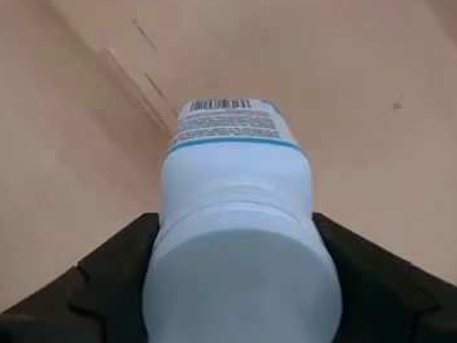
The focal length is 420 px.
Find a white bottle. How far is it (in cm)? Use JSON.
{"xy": [242, 288], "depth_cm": 7.7}
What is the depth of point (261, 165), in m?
0.092
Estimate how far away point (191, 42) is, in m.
0.176
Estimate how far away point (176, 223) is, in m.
0.082
